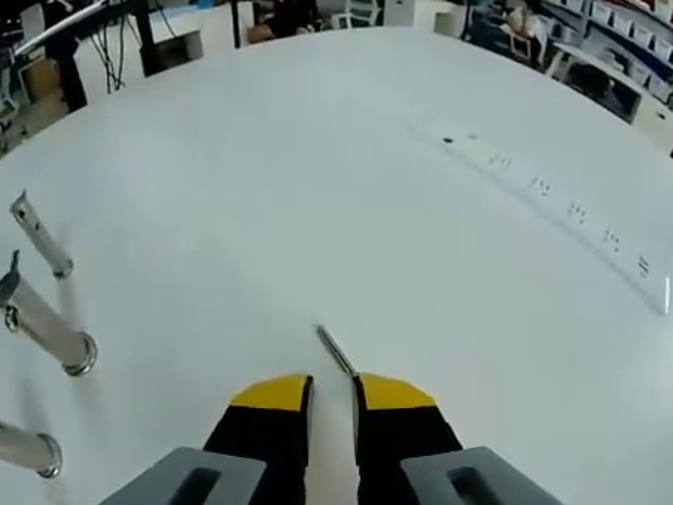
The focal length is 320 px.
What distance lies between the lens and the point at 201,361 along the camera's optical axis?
134mm

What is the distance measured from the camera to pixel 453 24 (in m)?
2.805

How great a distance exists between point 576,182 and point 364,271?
25.6 cm

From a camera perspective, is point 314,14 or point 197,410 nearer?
point 197,410

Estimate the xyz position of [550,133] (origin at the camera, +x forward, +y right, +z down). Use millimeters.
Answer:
(320, 280, -148)

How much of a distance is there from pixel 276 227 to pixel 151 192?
11.2 cm

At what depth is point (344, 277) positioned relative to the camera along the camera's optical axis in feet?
0.556

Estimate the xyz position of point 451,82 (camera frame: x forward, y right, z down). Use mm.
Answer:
(398, 175, -248)

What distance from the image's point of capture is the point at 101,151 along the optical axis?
0.260m

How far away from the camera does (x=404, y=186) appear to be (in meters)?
0.223

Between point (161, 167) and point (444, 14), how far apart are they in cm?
381.6

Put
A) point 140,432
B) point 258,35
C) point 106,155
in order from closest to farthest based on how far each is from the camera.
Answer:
1. point 140,432
2. point 106,155
3. point 258,35

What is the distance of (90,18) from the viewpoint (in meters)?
0.341

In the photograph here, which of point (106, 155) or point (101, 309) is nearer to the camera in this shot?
point (101, 309)

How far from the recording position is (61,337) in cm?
10.6

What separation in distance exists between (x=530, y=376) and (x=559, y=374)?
0.020 m

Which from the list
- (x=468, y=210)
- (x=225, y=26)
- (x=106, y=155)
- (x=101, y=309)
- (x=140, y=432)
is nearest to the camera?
(x=140, y=432)

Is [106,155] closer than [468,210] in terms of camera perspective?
No

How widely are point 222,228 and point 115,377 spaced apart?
0.366 feet

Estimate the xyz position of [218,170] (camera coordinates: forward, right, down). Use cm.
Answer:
(23.1, -9.3, -6.4)

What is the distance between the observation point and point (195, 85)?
369 mm

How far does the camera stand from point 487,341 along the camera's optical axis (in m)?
0.146

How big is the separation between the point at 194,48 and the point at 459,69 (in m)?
1.855
